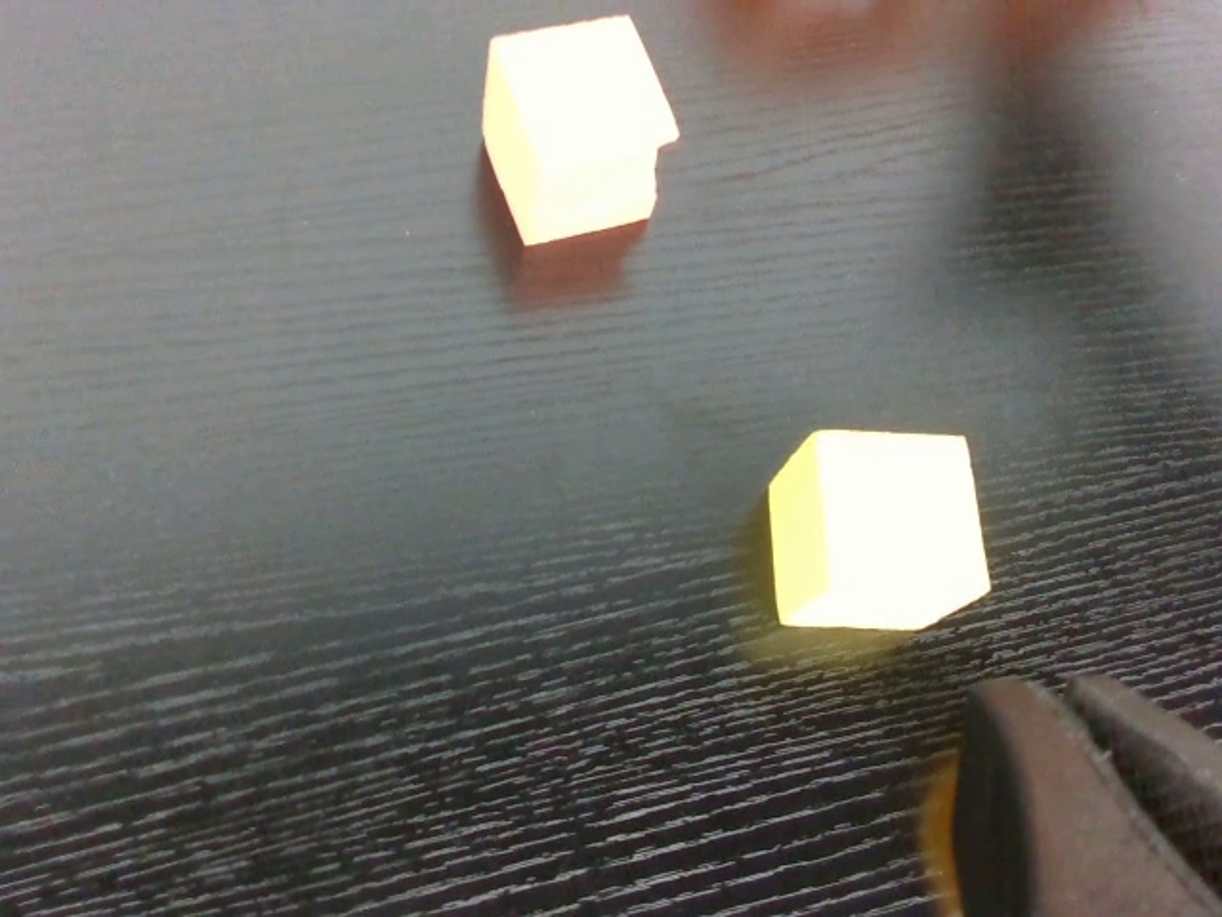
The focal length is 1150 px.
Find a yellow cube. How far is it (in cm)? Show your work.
Pixel: (871, 511)
Endpoints: (772, 530), (980, 530)
Span in the image = 980 - 772 = 208 px
True span ~ 4.9 cm
Distance from the camera = focal length * true span / span in the image = 1150 * 4.9 / 208 = 27.1 cm
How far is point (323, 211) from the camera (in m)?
0.31
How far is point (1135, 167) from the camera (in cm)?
36.0
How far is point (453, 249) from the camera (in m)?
0.31
